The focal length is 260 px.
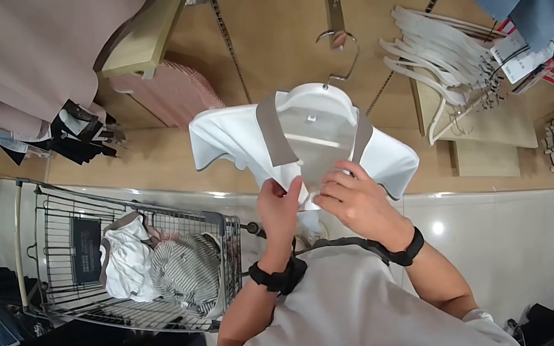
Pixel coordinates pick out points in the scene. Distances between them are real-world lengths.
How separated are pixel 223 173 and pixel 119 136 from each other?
0.611 meters

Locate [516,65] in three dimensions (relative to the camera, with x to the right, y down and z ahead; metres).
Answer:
(0.235, -0.108, 0.155)

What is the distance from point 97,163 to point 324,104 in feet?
5.831

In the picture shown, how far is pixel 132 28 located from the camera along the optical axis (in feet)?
1.182

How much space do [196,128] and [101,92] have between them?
3.461ft

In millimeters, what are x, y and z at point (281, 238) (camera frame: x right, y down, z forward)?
(7, 104, 400)

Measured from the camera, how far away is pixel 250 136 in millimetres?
429

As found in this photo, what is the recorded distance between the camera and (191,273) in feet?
2.352

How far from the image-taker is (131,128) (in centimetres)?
156.4

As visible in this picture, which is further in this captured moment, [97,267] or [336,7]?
[97,267]

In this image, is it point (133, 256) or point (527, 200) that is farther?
point (527, 200)

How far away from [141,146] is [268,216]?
4.448ft

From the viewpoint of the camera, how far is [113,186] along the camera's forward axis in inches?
66.14

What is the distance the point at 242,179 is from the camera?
148.7cm

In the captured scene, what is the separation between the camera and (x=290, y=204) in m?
0.425

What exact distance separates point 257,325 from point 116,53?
51.7cm

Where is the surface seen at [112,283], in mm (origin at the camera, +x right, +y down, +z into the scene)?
(-671, 441, 815)

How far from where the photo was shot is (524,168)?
122.5 centimetres

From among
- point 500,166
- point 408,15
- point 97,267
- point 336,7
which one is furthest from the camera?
point 500,166

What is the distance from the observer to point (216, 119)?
431 mm

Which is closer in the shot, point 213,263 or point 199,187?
point 213,263

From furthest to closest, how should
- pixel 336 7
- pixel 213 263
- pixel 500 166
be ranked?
pixel 500 166 > pixel 213 263 > pixel 336 7

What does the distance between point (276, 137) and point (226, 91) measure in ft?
2.781
